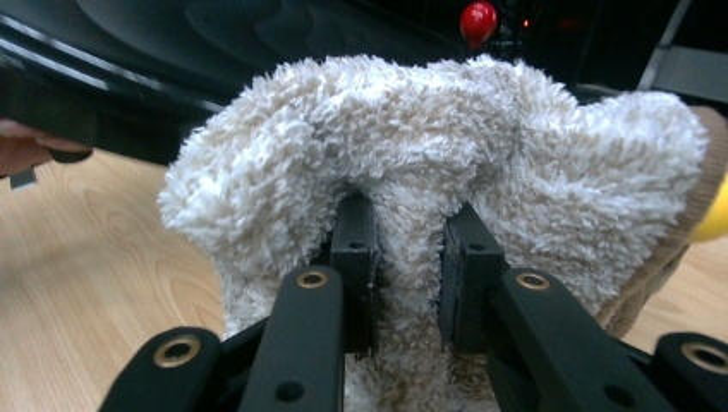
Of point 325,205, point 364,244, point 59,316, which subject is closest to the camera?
point 364,244

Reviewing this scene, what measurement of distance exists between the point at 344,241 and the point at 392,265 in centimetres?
1.8

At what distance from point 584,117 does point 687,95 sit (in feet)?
5.666

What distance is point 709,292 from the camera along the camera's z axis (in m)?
0.270

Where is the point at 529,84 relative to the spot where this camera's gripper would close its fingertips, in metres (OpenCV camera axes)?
(0.042, -0.043, 0.001)

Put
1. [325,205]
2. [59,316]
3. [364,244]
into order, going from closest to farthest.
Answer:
1. [364,244]
2. [325,205]
3. [59,316]

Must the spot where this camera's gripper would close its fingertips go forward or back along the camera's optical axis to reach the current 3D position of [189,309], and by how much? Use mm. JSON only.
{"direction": "forward", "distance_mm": 157}

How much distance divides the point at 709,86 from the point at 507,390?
69.45 inches

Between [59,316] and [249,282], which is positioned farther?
[59,316]

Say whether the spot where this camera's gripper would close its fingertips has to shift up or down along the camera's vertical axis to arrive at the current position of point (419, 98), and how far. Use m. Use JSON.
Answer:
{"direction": "up", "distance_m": 0.033}

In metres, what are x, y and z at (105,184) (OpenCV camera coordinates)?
(-0.273, -0.022, 0.392)

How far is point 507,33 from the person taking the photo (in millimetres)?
1798

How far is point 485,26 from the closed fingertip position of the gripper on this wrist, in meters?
0.245

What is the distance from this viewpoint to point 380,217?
0.096 metres

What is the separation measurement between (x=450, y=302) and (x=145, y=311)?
26.3cm

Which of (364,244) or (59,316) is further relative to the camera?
(59,316)

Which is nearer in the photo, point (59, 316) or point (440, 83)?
point (440, 83)

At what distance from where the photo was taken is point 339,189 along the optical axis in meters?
0.101

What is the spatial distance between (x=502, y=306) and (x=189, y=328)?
0.181 ft

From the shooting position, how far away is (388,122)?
0.306 ft

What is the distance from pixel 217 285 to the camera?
11.28 inches

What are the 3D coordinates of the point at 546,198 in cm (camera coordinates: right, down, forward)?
(4.9, -0.2, 9.9)

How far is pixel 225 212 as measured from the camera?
0.089 meters

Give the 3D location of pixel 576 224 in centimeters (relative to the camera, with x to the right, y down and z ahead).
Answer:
(5.5, 0.5, 9.6)

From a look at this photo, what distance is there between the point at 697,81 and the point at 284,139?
1.759m

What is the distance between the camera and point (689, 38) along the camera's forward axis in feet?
4.305

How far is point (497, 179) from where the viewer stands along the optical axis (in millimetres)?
109
